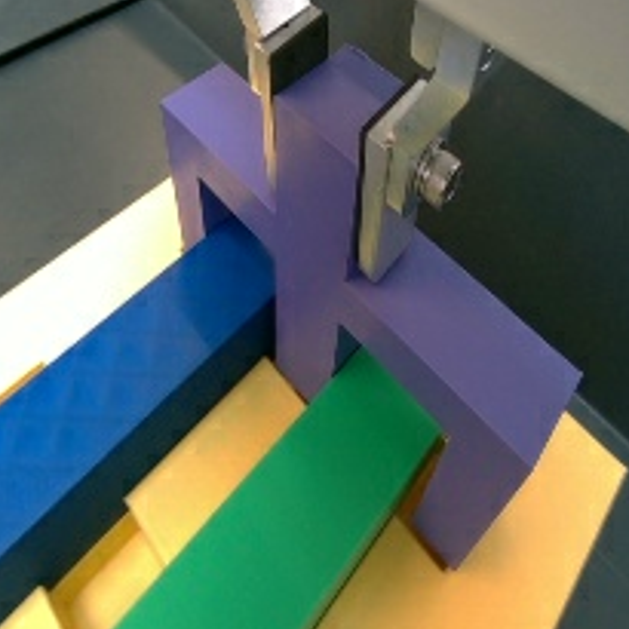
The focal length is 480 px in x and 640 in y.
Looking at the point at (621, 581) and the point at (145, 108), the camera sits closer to the point at (621, 581).
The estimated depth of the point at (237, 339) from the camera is 18.5 cm.
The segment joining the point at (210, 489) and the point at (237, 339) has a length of 4.3 cm.
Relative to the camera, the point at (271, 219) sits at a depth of 15.5 cm.
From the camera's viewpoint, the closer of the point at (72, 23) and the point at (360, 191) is the point at (360, 191).
